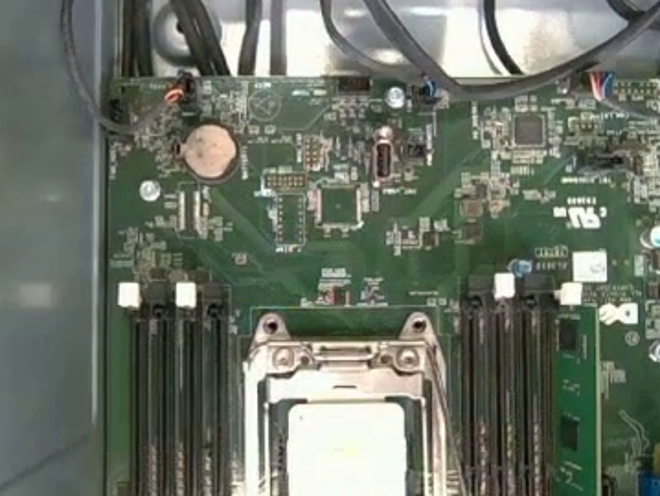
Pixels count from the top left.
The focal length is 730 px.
Along the camera's viewing axis, point (583, 417) is 0.249m out.
As far as I can tell, point (113, 351) is 0.277m from the camera.
The camera is separated from point (403, 296) by 0.278m.
From the viewpoint of this photo, point (341, 22) is 0.298m away.
